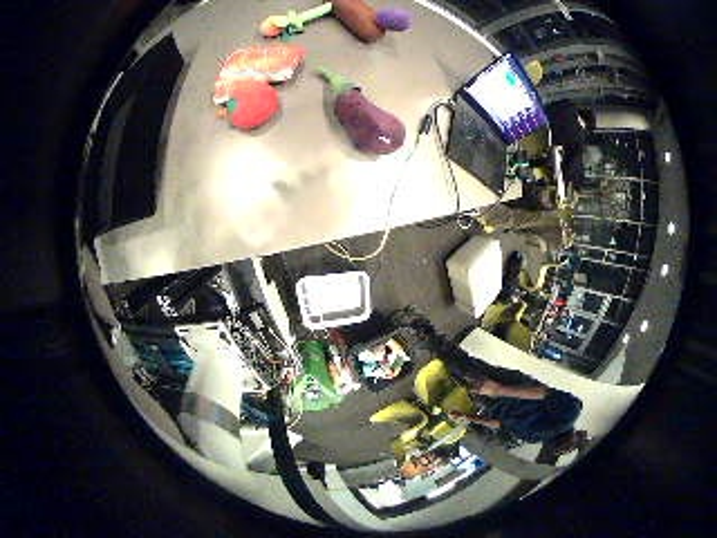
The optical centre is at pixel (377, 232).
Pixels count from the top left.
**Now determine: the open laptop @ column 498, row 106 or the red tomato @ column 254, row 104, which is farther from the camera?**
open laptop

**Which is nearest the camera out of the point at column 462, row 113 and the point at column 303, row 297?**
point at column 462, row 113

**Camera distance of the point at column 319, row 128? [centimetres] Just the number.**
28.5

